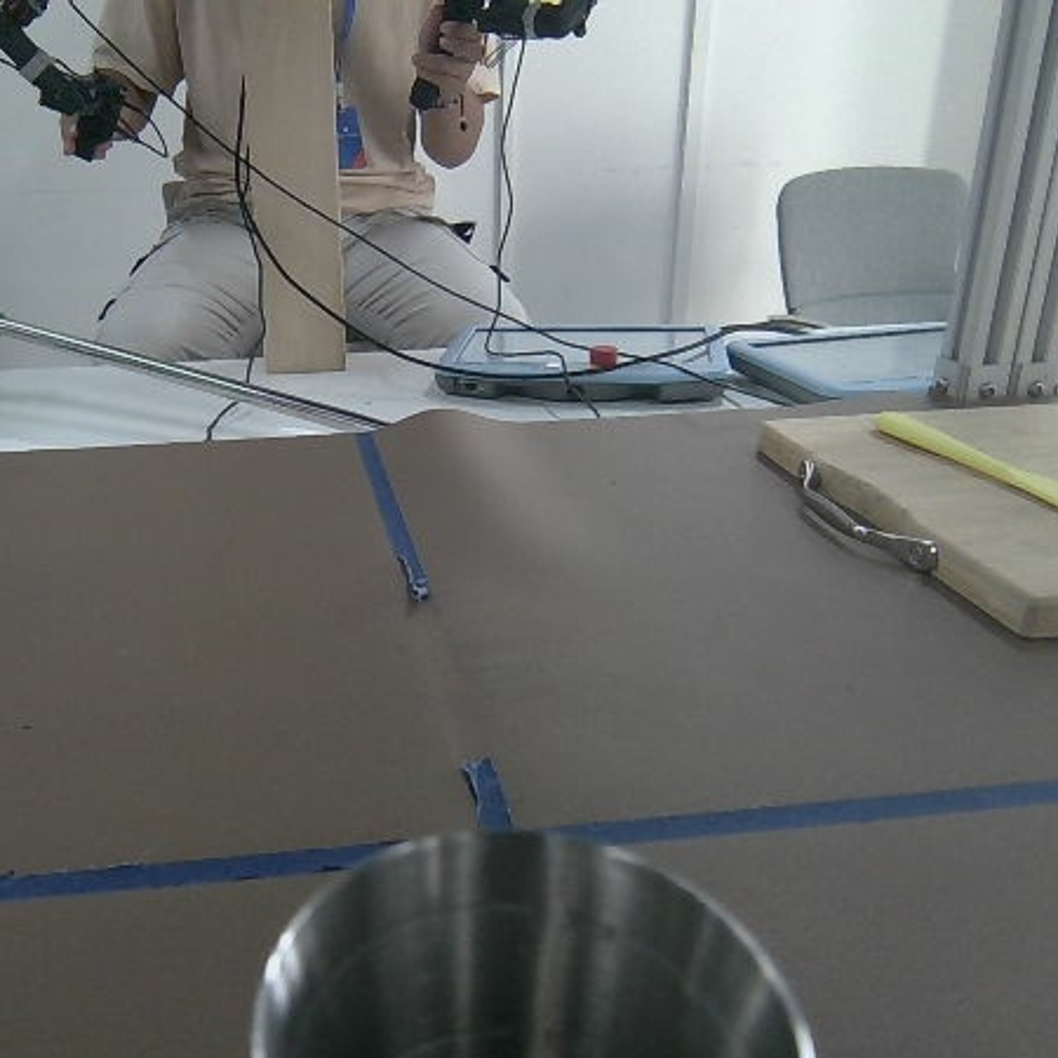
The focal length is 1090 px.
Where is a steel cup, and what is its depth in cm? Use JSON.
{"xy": [530, 983], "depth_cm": 17.0}
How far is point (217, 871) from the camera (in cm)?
29.4
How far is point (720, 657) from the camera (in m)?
0.39
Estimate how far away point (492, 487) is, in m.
0.57
